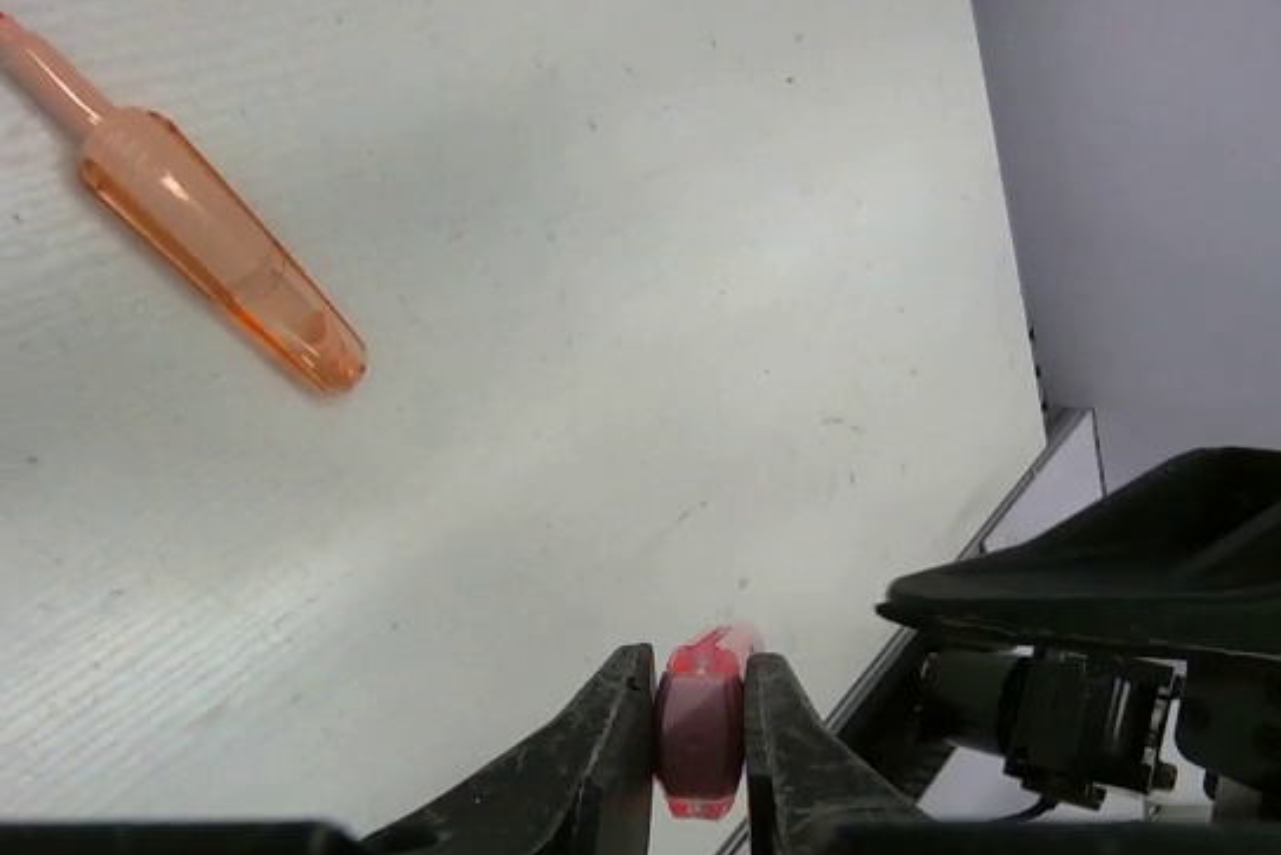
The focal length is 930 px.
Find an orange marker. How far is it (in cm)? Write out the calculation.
Position in the image: (137, 163)
Opposite edges: (145, 236), (208, 166)
Size in pixels = sqrt((208 - 145)^2 + (236 - 166)^2) = 94 px
Real size ≈ 2.5 cm
Distance = focal length * real size / size in pixels = 930 * 2.5 / 94 = 24.7 cm
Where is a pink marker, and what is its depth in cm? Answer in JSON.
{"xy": [698, 764], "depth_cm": 13.0}
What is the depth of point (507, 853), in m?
0.07
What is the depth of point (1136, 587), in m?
0.14
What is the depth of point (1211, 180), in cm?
57.2
